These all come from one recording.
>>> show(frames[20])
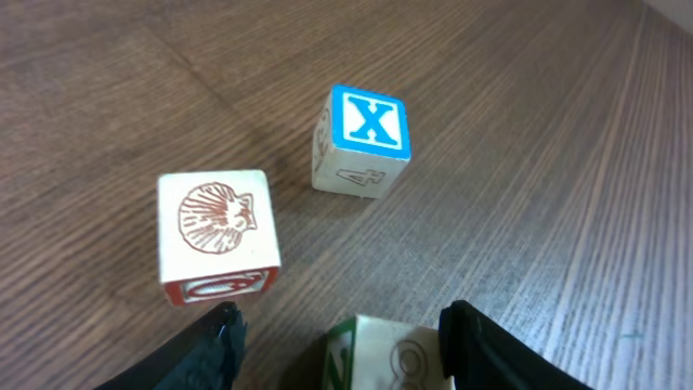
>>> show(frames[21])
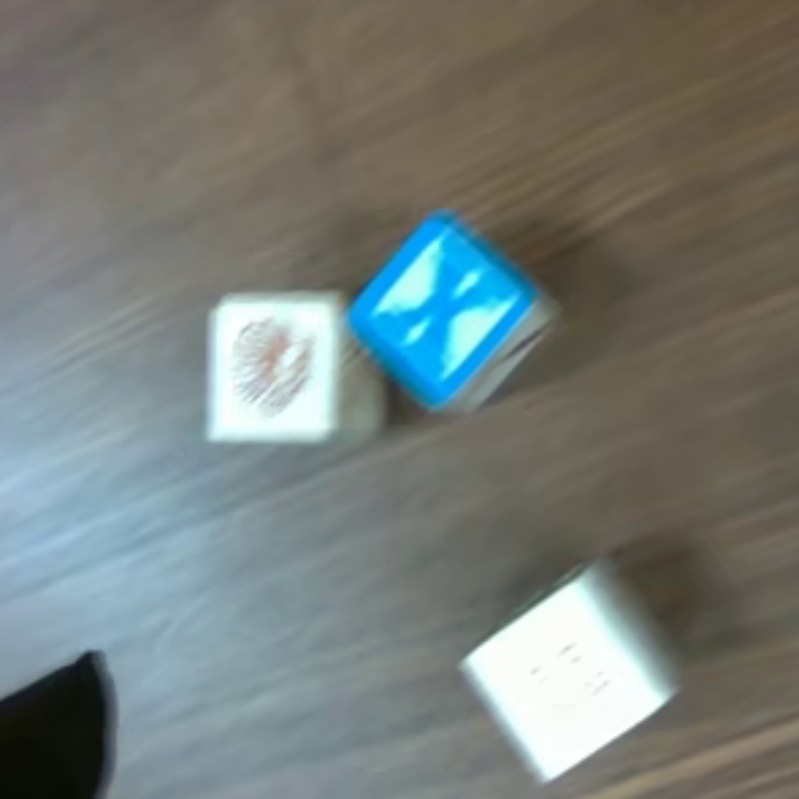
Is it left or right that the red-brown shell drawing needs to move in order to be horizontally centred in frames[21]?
Right.
